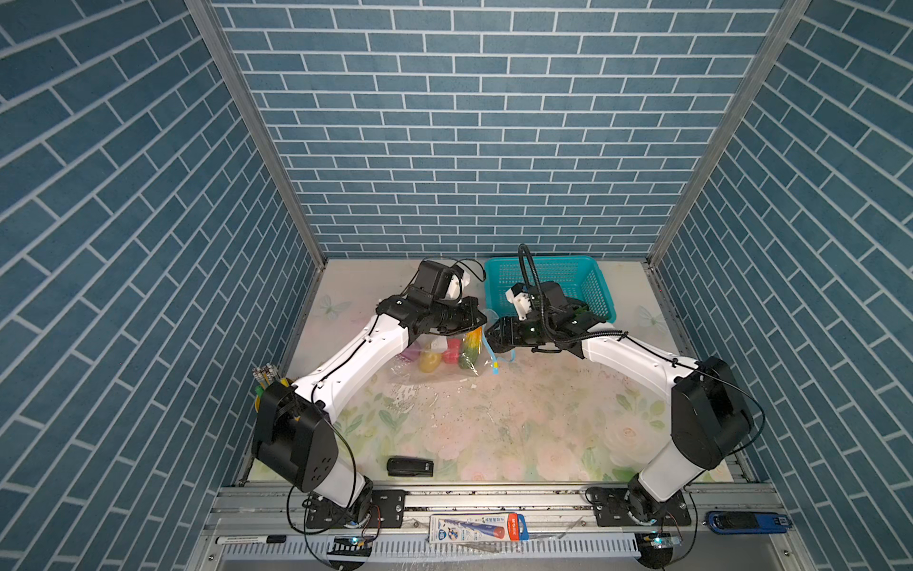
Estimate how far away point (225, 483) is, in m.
0.796
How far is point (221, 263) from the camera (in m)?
0.779
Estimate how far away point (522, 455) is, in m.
0.827
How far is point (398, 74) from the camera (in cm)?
81.3
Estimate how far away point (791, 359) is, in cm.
73.4
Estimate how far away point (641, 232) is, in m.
1.187
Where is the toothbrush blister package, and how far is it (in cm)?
(458, 527), 72.2 cm
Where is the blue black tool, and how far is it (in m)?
(717, 521), 0.730 m
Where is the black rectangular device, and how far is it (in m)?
(402, 466), 0.776 m
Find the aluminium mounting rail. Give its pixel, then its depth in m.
(559, 534), 0.725 m
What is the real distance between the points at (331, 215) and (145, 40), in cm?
57.0
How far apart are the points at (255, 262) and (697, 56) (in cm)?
116.8
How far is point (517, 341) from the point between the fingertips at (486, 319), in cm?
8.7
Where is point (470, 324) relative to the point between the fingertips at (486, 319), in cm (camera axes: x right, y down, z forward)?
-3.5, 0.1, -10.5
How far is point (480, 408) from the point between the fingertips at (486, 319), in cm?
25.2
